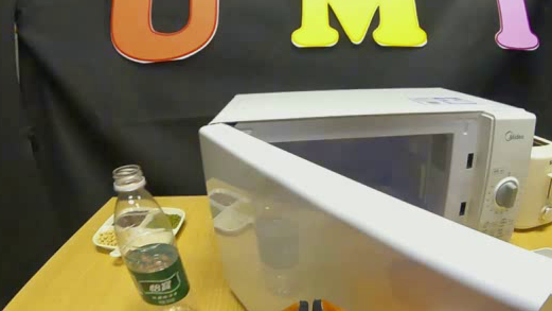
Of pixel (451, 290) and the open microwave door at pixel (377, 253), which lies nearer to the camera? Pixel (451, 290)
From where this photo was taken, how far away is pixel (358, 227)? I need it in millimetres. ~143 mm
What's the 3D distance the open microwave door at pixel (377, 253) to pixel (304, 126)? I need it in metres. ~0.232 m
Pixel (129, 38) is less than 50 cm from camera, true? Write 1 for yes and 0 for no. 0
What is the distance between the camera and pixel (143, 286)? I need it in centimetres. ~31.2 cm
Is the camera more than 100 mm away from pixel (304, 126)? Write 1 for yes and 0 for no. 1
